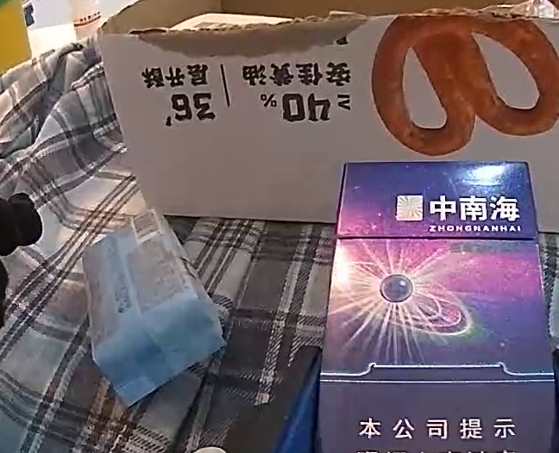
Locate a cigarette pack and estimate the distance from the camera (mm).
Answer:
[438,338], 104 mm

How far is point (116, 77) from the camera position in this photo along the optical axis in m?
0.209

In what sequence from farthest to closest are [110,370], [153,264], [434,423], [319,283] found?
[319,283], [153,264], [110,370], [434,423]

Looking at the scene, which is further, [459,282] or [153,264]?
[153,264]

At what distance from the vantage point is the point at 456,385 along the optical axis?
9.7 centimetres

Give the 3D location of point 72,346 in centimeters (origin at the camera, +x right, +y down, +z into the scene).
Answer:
(-8.8, 4.8, 20.4)

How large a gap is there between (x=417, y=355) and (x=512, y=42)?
0.112 m

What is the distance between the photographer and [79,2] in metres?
0.475

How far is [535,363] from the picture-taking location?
94 millimetres

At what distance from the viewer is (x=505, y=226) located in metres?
0.115

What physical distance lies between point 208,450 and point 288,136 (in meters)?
0.143

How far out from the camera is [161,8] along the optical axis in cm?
24.4

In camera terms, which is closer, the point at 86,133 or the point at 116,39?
the point at 116,39

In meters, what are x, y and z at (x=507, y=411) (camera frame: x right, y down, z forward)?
(0.042, 0.036, 0.091)

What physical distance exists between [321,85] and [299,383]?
119 millimetres

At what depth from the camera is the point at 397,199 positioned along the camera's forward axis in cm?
12.8

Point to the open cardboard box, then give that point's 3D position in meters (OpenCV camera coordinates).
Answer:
(373, 114), at (0.033, -0.041, 0.188)

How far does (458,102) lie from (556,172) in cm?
4.8

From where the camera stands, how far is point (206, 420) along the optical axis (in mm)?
169
